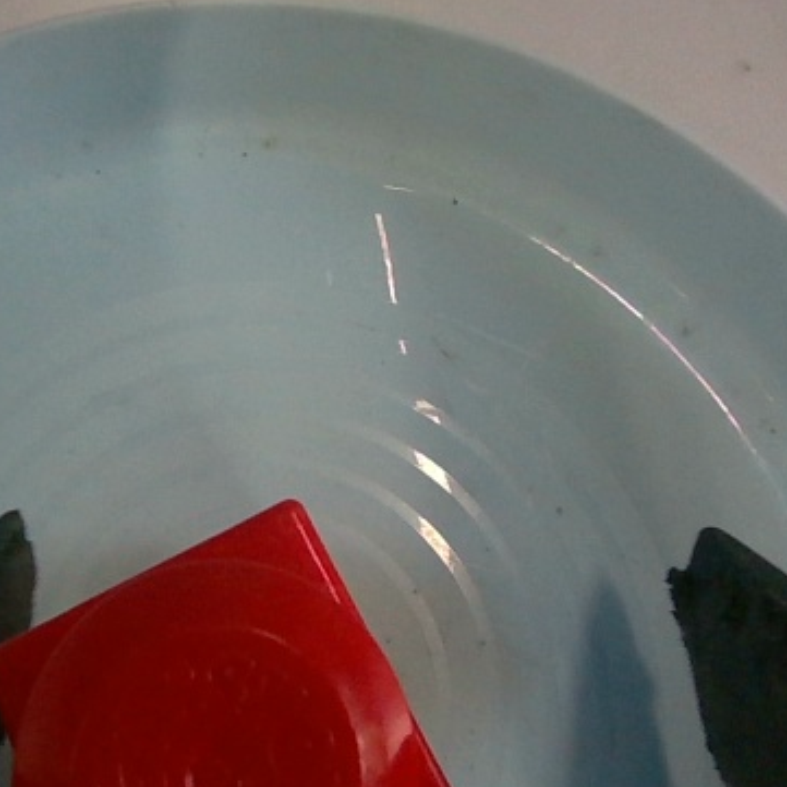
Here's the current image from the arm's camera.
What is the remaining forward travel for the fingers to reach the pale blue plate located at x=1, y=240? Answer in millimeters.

40

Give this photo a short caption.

Red plastic object over a pale blue dish

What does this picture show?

A glossy red plastic object with a squared corner is seen over a round pale blue dish, with dark gripper fingers at the left and right edges.

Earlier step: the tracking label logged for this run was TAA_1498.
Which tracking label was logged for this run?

The tracking label logged was TAA_1498.

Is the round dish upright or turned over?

It looks upright, with its inside facing the camera.

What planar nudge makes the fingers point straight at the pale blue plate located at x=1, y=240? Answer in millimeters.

left 49 and up 21

